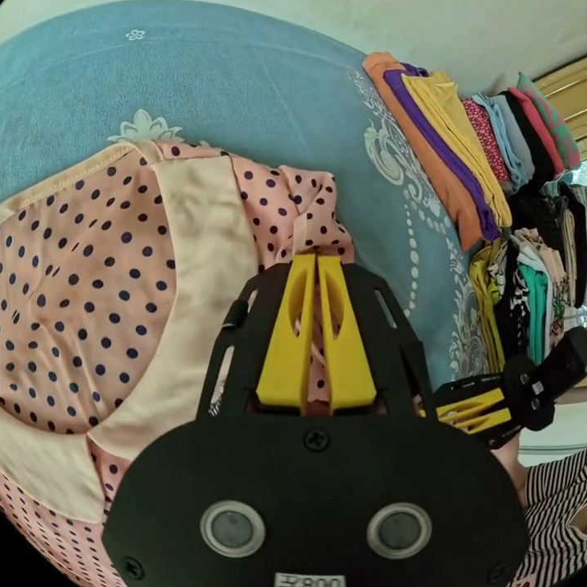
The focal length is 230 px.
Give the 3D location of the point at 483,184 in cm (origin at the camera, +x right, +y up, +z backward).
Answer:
(33.3, 18.4, -28.6)

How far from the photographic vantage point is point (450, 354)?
0.30 meters

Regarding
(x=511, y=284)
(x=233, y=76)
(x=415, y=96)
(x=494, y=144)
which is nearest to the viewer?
(x=233, y=76)

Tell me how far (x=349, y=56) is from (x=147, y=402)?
2.044 feet

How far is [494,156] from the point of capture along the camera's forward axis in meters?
0.49

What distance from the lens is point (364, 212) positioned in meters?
0.25

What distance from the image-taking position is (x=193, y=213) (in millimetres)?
149

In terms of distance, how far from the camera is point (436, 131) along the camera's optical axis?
0.945 feet

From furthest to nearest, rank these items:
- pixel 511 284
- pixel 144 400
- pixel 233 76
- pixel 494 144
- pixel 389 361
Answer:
pixel 494 144, pixel 511 284, pixel 233 76, pixel 144 400, pixel 389 361

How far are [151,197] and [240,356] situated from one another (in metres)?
0.13

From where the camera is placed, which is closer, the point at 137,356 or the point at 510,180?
the point at 137,356

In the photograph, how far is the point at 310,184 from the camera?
181 mm

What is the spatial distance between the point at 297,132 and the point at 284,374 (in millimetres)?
244

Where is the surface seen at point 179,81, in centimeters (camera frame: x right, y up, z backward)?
(-11.9, 19.7, -14.7)

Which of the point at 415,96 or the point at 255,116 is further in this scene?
the point at 415,96

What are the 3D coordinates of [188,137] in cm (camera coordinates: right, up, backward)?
(-9.2, 12.5, -15.5)

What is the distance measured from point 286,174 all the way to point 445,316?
0.31 meters

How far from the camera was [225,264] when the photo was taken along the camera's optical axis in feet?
0.49

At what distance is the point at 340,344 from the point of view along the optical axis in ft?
0.26

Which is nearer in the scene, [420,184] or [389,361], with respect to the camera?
[389,361]

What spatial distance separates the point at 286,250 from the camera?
0.17m

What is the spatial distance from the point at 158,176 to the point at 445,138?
434mm
